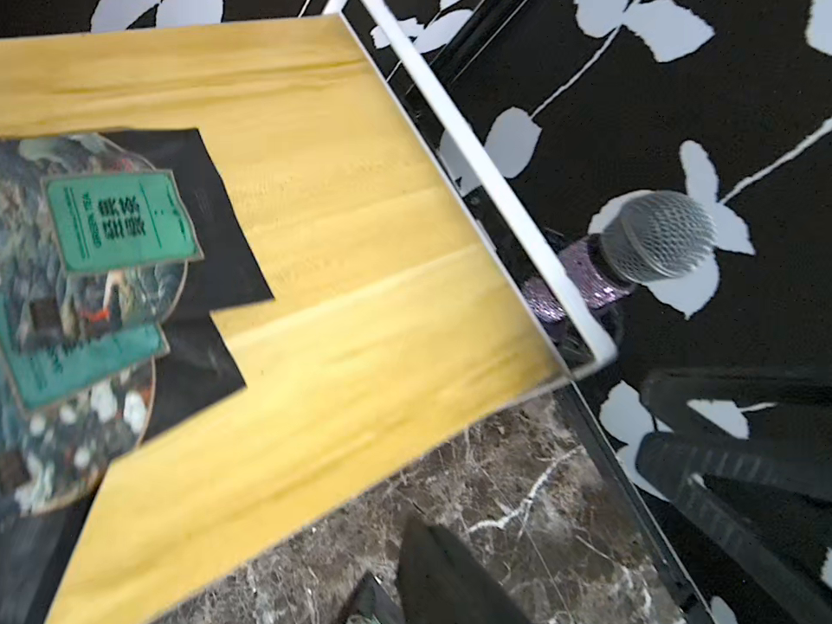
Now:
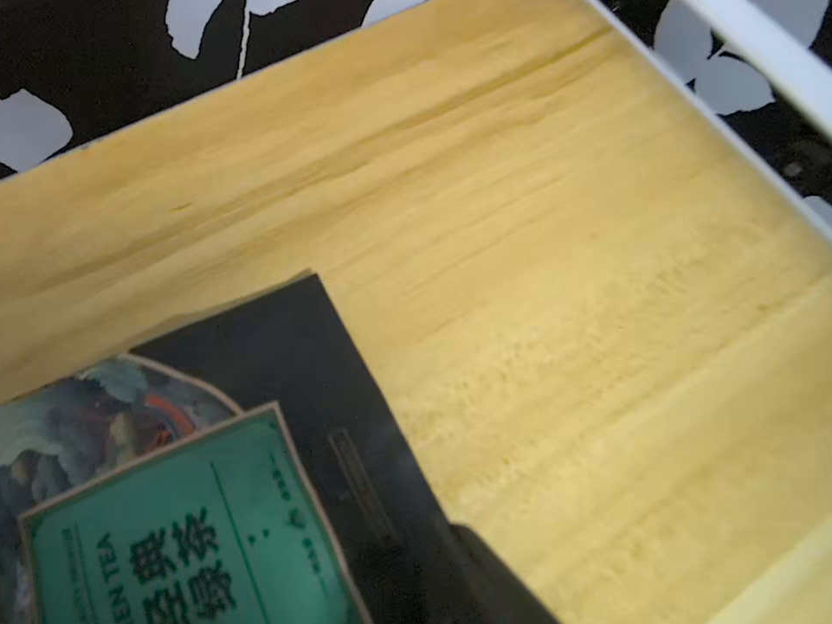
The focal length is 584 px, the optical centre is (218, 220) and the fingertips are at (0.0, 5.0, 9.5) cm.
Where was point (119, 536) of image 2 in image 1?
[93, 196]
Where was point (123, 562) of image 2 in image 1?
[94, 206]
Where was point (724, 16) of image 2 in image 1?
[406, 58]
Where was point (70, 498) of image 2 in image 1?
[68, 178]
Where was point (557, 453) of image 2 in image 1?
[299, 221]
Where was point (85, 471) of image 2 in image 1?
[76, 170]
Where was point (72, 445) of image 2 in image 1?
[68, 160]
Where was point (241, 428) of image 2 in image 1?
[154, 174]
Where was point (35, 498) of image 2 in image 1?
[49, 174]
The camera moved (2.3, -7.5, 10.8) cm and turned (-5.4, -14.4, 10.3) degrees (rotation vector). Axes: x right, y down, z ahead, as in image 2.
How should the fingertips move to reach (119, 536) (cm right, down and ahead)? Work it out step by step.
In image 1: (93, 196)
Lens distortion: small
Corrected for the turn = (93, 196) rotated by (5.4, 14.4, -10.3) degrees = (233, 151)
Disparity in y = 151 − 536 = -385 px
Pixels from centre = 151 − 220 = -69 px
Depth = (focal length × move down − pixels from centre × move ahead) / disparity = (584 × (-7.5) − (-69) × 10.8) / (-385) = (-4380 − (-745.2)) / (-385) = -3634.8 / (-385) = 9.4 cm
Right of the camera ≈ -1.6 cm
Down from the camera ≈ 4.8 cm
Offset = (right, down, depth) − fingertips = (-1.6, 4.8, 9.4) − (0.0, 5.0, 9.5) = (-1.6, -0.2, -0.1) cm
Between the fingers? yes
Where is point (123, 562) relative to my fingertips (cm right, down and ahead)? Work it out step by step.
In image 1: (94, 206)
Lens distortion: small
Corrected for the turn = (94, 206) rotated by (5.4, 14.4, -10.3) degrees = (236, 161)
Disparity in y = 161 − 562 = -401 px
Pixels from centre = 161 − 220 = -59 px
Depth = (focal length × move down − pixels from centre × move ahead) / disparity = (584 × (-7.5) − (-59) × 10.8) / (-401) = (-4380 − (-637.2)) / (-401) = -3742.8 / (-401) = 9.3 cm
Right of the camera ≈ -1.5 cm
Down from the camera ≈ 5.1 cm
Offset = (right, down, depth) − fingertips = (-1.5, 5.1, 9.3) − (0.0, 5.0, 9.5) = (-1.5, 0.1, -0.2) cm
Between the fingers? yes
